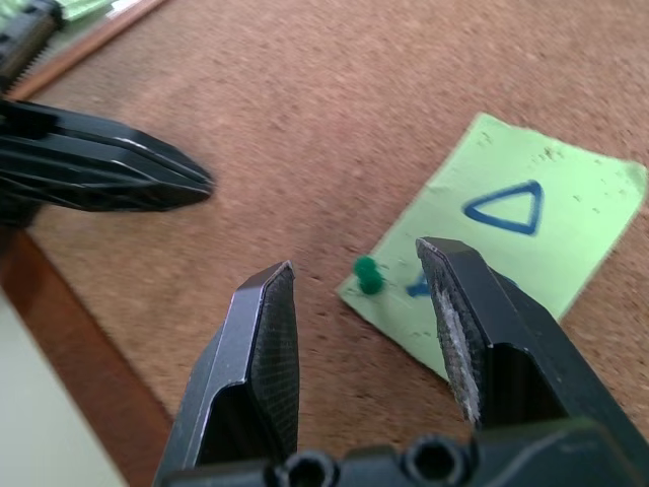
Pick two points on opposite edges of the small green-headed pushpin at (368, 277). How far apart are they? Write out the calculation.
Actual span ~ 1.2 cm
Edge pixels: (360, 258), (375, 293)
Apparent span = sqrt((375 - 360)**2 + (293 - 258)**2) = 38 px
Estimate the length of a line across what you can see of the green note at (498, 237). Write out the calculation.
Actual span ~ 5.8 cm
Edge pixels: (428, 181), (574, 299)
Apparent span = sqrt((574 - 428)**2 + (299 - 181)**2) = 188 px
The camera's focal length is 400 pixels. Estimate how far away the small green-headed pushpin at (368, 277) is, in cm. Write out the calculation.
Depth = focal length * actual span / apparent span = 400 * 1.2 / 38 = 12.6 cm
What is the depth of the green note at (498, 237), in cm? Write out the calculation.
Depth = focal length * actual span / apparent span = 400 * 5.8 / 188 = 12.3 cm
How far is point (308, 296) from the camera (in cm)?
12.7
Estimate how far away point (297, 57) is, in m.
0.188
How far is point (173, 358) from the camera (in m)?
0.124
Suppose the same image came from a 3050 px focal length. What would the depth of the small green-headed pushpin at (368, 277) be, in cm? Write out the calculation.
Depth = focal length * actual span / apparent span = 3050 * 1.2 / 38 = 96.3 cm
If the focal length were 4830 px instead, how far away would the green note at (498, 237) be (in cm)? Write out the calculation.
Depth = focal length * actual span / apparent span = 4830 * 5.8 / 188 = 149.0 cm
